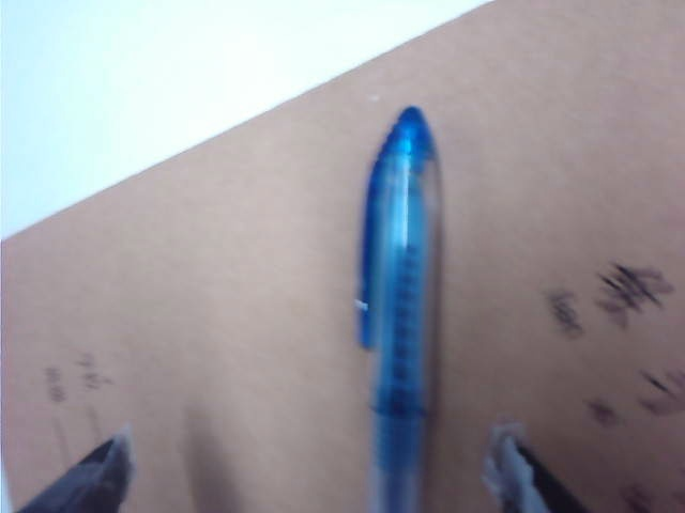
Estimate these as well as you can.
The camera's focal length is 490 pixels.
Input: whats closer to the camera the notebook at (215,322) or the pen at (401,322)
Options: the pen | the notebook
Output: the pen
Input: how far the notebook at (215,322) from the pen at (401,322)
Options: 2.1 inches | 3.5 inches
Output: 2.1 inches
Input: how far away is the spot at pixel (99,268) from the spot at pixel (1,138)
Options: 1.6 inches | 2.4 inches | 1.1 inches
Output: 2.4 inches
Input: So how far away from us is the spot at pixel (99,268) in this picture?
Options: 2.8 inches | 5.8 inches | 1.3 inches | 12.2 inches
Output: 5.8 inches
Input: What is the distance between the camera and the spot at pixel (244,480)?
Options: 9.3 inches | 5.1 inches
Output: 5.1 inches
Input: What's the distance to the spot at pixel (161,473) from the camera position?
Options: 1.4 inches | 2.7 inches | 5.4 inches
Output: 5.4 inches
